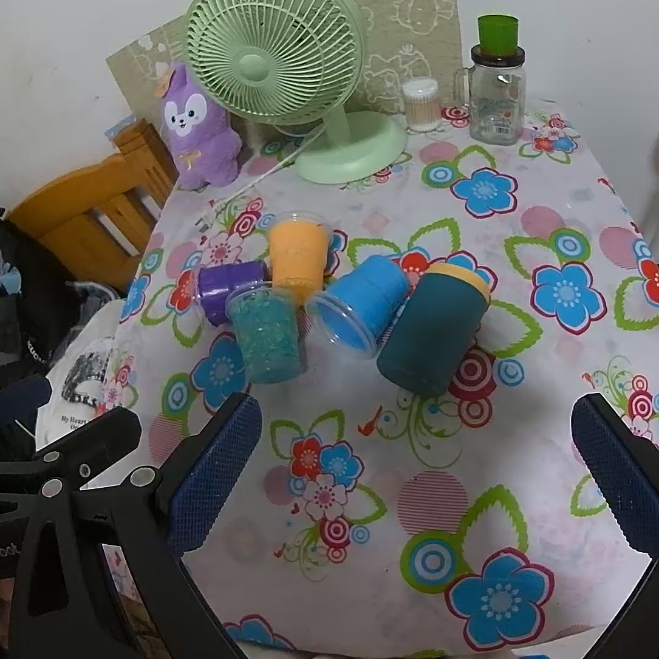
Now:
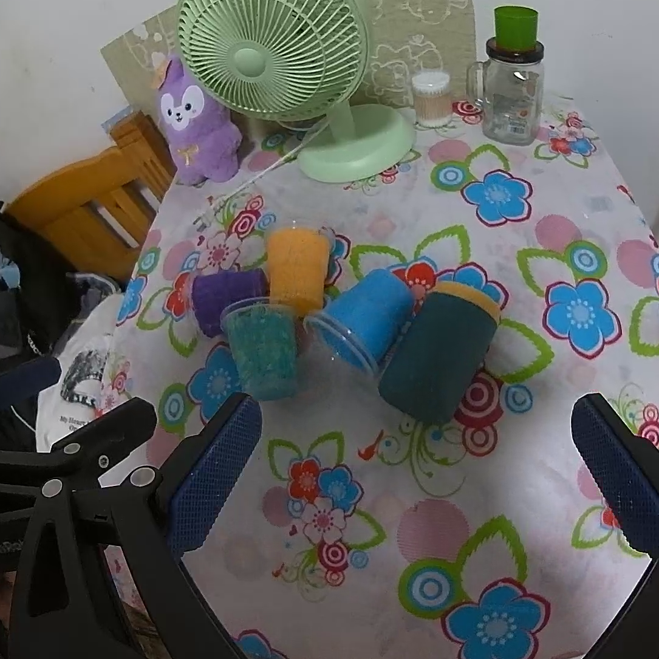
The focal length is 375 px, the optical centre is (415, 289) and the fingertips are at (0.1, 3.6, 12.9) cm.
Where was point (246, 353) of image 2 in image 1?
[250, 334]
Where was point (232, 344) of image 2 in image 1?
[236, 328]
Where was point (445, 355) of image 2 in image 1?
[439, 329]
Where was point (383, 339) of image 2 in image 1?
[380, 319]
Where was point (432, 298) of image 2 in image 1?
[425, 278]
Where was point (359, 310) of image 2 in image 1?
[357, 290]
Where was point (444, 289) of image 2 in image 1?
[437, 269]
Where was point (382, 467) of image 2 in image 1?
[381, 441]
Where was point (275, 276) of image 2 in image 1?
[277, 265]
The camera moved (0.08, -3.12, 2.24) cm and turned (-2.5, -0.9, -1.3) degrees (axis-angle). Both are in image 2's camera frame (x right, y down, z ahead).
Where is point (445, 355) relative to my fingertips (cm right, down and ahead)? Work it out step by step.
Match in image 1: (439, 329)
Lens distortion: small
Corrected for the turn = (439, 329) rotated by (2.5, 0.9, 1.3) degrees = (444, 313)
Disparity in y = 313 − 355 = -42 px
Pixels from centre = 313 − 289 = 24 px
Depth = (focal length × move down − pixels from centre × move ahead) ÷ disparity = (375 × (-3.12) − 24 × 2.24) ÷ (-42) = (-1170 − 53.76) ÷ (-42) = -1223.76 ÷ (-42) = 29.1 cm
Right of the camera = (x − centre x) × depth ÷ focal length = (445 − 415) × 29.1 ÷ 375 = 2.3 cm
Down from the camera = (y − centre y) × depth ÷ focal length = (355 − 289) × 29.1 ÷ 375 = 5.1 cm
Offset = (right, down, depth) − fingertips = (2.3, 5.1, 29.1) − (0.1, 3.6, 12.9) = (2.2, 1.5, 16.2) cm
Between the fingers? no
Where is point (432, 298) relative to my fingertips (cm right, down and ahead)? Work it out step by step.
Match in image 1: (425, 278)
Lens distortion: small
Corrected for the turn = (425, 278) rotated by (2.5, 0.9, 1.3) degrees = (431, 262)
Disparity in y = 262 − 298 = -36 px
Pixels from centre = 262 − 289 = -27 px
Depth = (focal length × move down − pixels from centre × move ahead) ÷ disparity = (375 × (-3.12) − (-27) × 2.24) ÷ (-36) = (-1170 − (-60.48)) ÷ (-36) = -1109.52 ÷ (-36) = 30.8 cm
Right of the camera = (x − centre x) × depth ÷ focal length = (432 − 415) × 30.8 ÷ 375 = 1.4 cm
Down from the camera = (y − centre y) × depth ÷ focal length = (298 − 289) × 30.8 ÷ 375 = 0.7 cm
Offset = (right, down, depth) − fingertips = (1.4, 0.7, 30.8) − (0.1, 3.6, 12.9) = (1.3, -2.9, 17.9) cm
Between the fingers? no
